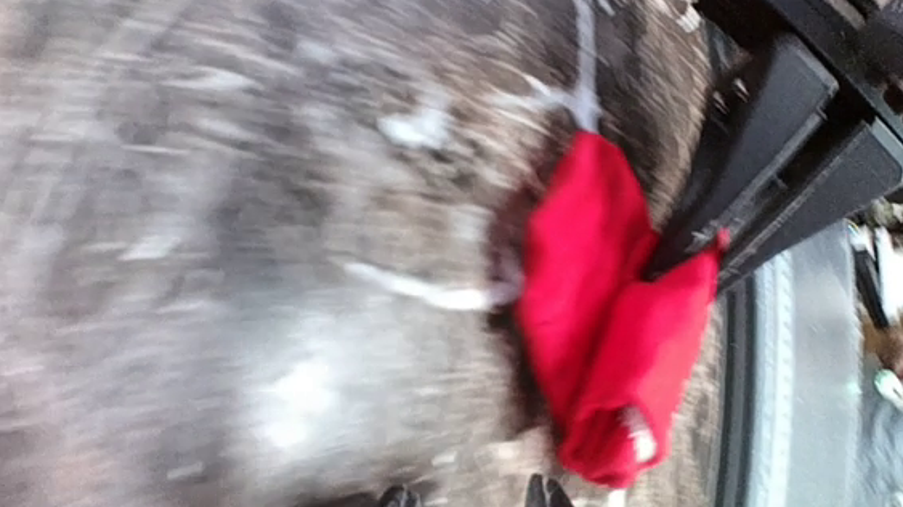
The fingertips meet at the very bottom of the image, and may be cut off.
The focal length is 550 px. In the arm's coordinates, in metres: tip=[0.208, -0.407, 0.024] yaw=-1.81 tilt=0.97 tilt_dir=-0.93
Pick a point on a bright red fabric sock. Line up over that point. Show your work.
Bright red fabric sock: at (613, 339)
Going straight down, the gripper lands at: (422, 488)
Offset right in the image ~ 0.044 m
Offset up in the image ~ 0.029 m
Image right, in the arm's axes = (cos(yaw), sin(yaw)) = (cos(-1.81), sin(-1.81)) = (-0.237, -0.972)
Image up, in the arm's axes = (-sin(yaw), cos(yaw)) = (0.972, -0.237)
Move = offset right * image right + offset up * image up = 0.044 * (-0.237, -0.972) + 0.029 * (0.972, -0.237) = (0.018, -0.050) m
Goal = tip + move = (0.208, -0.407) + (0.018, -0.050) = (0.226, -0.457) m
Distance to move = sqrt(0.018**2 + (-0.050)**2) = 0.053 m
Lined up to begin with (within 0.02 m)? 0.053 >= 0.02, so no
